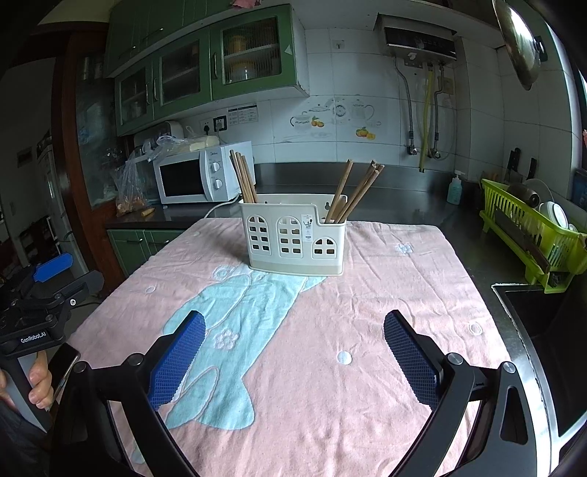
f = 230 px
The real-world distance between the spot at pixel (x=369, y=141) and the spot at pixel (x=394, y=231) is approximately 655 mm.
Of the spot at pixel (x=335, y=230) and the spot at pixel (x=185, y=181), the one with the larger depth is the spot at pixel (x=185, y=181).
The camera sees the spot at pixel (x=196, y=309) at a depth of 365 mm.
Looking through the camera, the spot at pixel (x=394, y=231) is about 579 mm away.
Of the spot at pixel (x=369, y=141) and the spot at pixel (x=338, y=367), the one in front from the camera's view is the spot at pixel (x=338, y=367).
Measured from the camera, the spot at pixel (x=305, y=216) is 378 mm away.
